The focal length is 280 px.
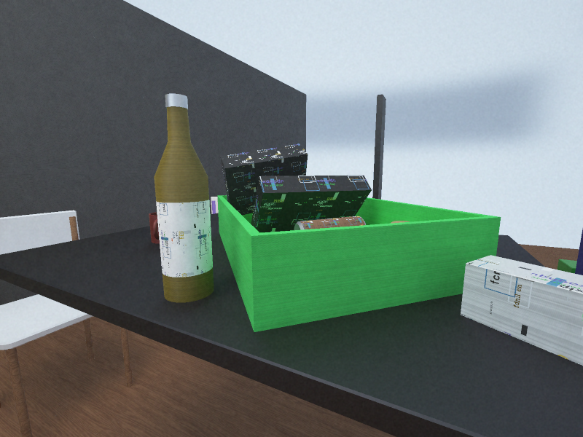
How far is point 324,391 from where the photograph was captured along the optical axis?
258 millimetres

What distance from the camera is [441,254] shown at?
1.355 feet

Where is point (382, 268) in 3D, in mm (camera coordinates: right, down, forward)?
(127, 69, 383)

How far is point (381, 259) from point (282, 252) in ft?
0.471

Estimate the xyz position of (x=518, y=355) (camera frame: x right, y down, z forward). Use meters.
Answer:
(0.240, 0.144, 0.292)

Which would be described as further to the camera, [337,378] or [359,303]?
[359,303]

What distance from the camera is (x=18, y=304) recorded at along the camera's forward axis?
1240mm

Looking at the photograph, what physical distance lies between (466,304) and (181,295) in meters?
0.398

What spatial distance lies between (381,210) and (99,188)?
2460mm

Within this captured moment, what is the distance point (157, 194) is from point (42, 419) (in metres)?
1.478

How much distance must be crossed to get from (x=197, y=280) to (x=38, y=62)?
251.2 centimetres

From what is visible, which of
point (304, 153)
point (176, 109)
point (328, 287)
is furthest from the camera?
point (304, 153)

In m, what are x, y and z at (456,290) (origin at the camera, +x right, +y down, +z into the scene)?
(0.259, 0.113, 0.435)

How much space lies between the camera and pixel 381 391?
0.803 ft

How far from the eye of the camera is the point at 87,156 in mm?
2232

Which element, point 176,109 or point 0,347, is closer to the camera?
point 176,109

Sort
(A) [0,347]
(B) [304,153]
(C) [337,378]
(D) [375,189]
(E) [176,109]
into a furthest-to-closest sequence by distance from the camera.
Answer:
1. (D) [375,189]
2. (A) [0,347]
3. (B) [304,153]
4. (E) [176,109]
5. (C) [337,378]

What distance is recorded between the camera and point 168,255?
0.404 meters

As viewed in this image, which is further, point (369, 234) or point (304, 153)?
point (304, 153)

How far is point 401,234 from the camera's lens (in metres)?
0.384

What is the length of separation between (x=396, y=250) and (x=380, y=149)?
1415 mm

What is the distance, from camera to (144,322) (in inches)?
14.63

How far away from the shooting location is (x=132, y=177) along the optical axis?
255.8 centimetres
